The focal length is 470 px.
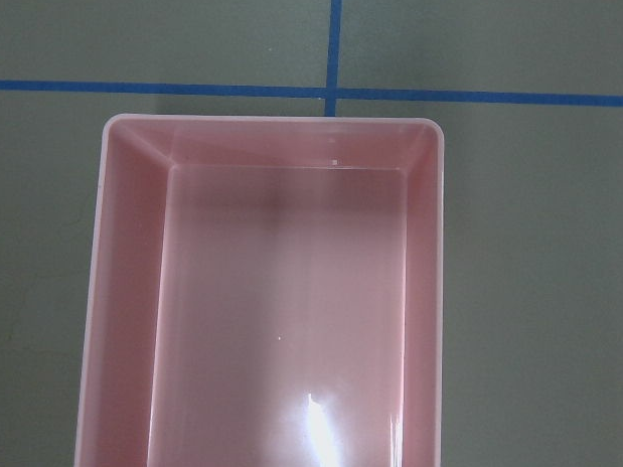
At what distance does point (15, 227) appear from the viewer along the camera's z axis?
447 mm

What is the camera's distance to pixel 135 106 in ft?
1.482

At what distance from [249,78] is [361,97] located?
10.9 cm

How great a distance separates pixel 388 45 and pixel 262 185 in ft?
0.587

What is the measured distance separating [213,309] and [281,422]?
116 millimetres

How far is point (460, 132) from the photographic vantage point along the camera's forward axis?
42.7cm

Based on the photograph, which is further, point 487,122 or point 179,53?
point 179,53

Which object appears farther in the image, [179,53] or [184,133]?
[179,53]

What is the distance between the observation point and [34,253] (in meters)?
0.442

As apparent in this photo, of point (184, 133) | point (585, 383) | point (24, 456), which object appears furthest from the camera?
point (24, 456)

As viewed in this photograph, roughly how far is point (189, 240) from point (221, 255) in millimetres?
34

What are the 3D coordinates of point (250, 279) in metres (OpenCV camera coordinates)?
(-0.056, 0.042, 0.423)

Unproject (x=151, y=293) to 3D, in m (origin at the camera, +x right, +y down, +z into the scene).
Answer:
(-0.142, 0.053, 0.414)

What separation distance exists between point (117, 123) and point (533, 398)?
0.405 metres

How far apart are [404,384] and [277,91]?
292 mm

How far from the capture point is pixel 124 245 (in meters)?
0.368

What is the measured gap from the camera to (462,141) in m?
0.426

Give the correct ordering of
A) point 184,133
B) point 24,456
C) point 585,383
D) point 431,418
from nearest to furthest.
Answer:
point 431,418 → point 184,133 → point 585,383 → point 24,456

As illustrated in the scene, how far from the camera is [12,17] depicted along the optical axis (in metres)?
0.472

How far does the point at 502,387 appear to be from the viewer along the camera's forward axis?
40.0cm

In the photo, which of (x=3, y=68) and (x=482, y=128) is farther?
(x=3, y=68)

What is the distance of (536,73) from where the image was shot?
428 mm

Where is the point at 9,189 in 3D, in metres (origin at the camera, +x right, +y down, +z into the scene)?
(-0.293, -0.043, 0.451)
